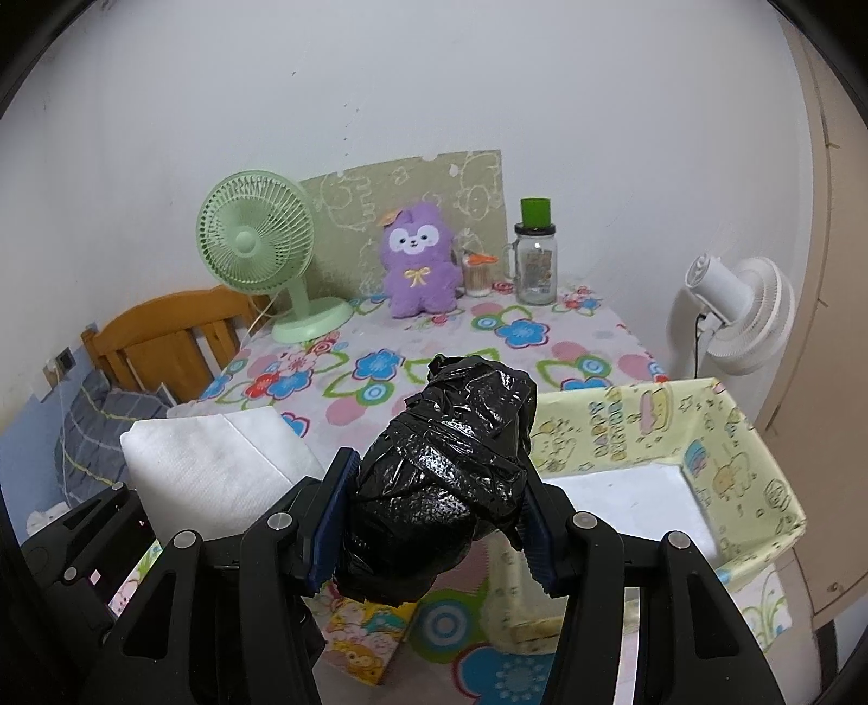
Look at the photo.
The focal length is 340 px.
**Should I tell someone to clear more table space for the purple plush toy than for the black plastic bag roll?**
yes

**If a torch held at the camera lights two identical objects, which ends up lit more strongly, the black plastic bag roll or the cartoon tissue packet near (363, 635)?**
the black plastic bag roll

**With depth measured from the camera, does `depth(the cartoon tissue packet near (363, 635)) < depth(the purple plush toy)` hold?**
yes

